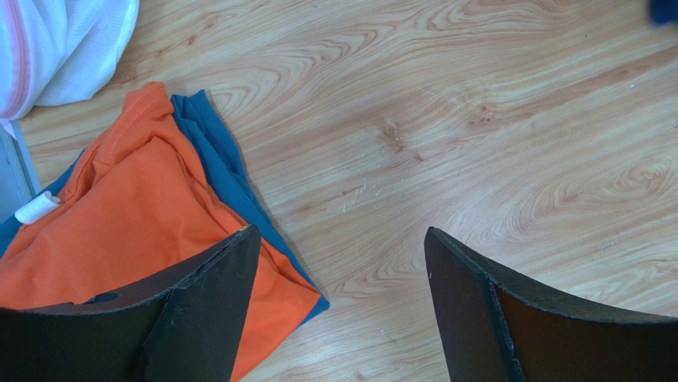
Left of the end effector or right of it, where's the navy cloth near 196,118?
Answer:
Easy: left.
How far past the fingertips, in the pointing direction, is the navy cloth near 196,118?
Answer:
Approx. 0.158m.
